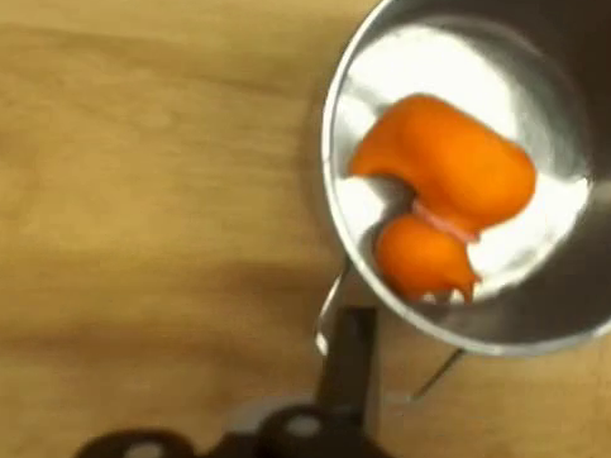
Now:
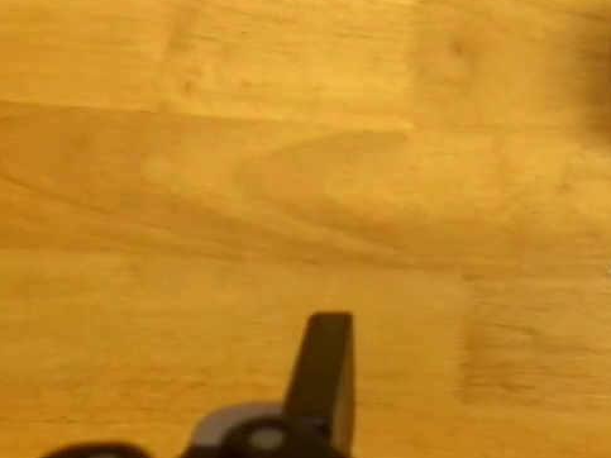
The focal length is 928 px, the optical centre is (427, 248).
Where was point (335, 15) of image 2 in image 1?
out of view
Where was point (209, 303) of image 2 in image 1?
out of view
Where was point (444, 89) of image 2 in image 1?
out of view
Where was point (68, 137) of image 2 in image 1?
out of view
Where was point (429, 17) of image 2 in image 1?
out of view
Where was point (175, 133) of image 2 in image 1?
out of view
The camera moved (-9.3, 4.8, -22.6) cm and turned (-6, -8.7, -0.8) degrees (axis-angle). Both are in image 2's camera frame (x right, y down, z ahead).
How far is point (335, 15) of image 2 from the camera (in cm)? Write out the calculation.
Same point in image 1: out of view, so can't triangulate
Depth ~ 48.0 cm
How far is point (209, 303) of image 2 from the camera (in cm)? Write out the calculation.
Same point in image 1: out of view, so can't triangulate
Depth ~ 50.2 cm
